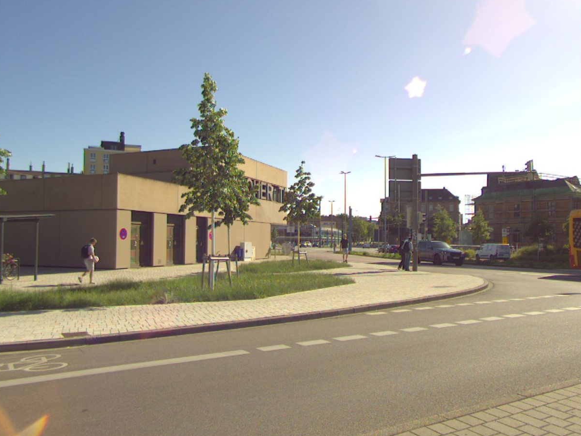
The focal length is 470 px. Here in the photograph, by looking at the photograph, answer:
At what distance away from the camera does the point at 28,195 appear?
2499cm

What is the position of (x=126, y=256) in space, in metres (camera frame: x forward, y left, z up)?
(23.43, 8.28, -1.84)

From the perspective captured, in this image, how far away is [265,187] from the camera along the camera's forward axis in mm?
39449

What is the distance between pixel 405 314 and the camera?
9.38 meters

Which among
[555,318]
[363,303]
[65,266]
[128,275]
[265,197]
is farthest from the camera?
[265,197]

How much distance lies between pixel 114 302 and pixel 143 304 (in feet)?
3.09

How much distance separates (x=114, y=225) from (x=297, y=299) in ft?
47.7

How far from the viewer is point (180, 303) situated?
10331mm

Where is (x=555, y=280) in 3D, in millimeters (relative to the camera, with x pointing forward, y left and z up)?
(17572, -9510, -2181)

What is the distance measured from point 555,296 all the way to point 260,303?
7.66 metres

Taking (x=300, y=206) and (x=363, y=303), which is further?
(x=300, y=206)

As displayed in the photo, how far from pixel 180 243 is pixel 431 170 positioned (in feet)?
49.5

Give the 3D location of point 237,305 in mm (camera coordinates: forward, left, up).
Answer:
(9977, 1117, -1772)

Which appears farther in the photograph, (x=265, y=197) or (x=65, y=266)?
(x=265, y=197)

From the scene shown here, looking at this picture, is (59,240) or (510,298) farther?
(59,240)

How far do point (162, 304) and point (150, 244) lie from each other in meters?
15.7

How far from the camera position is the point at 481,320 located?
8575 mm

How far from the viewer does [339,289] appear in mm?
13350

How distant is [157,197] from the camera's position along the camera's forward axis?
25984 millimetres

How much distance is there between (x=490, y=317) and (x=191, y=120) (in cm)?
925

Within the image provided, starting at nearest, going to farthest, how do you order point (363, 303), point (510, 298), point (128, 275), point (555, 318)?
point (555, 318)
point (363, 303)
point (510, 298)
point (128, 275)

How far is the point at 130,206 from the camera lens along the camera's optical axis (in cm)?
2374

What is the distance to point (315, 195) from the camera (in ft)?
88.8
